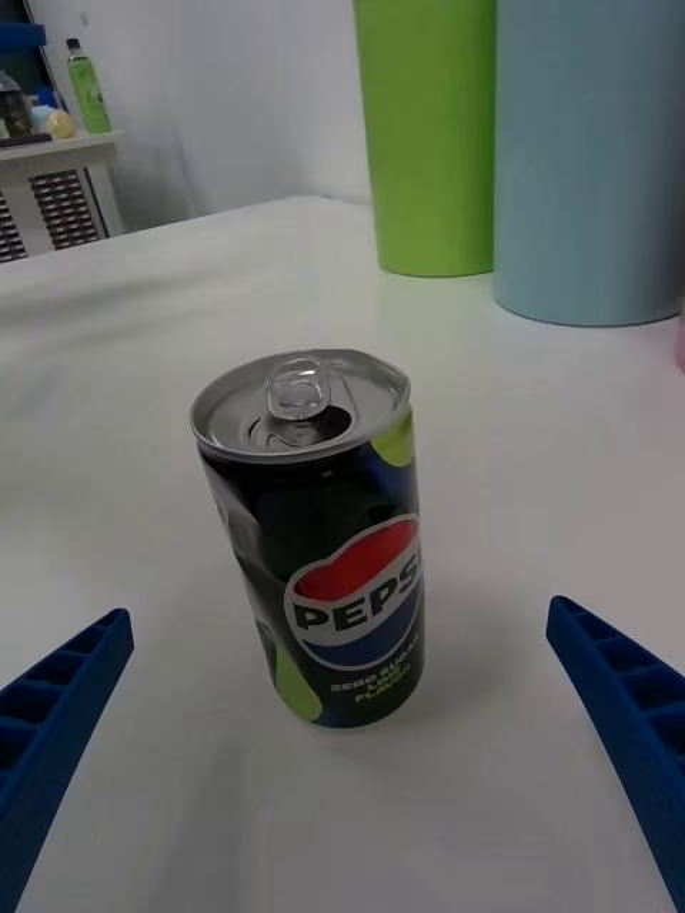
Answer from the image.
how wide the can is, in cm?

4.7 centimetres.

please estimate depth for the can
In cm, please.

11.7 centimetres.

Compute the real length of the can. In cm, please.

11.0 centimetres.

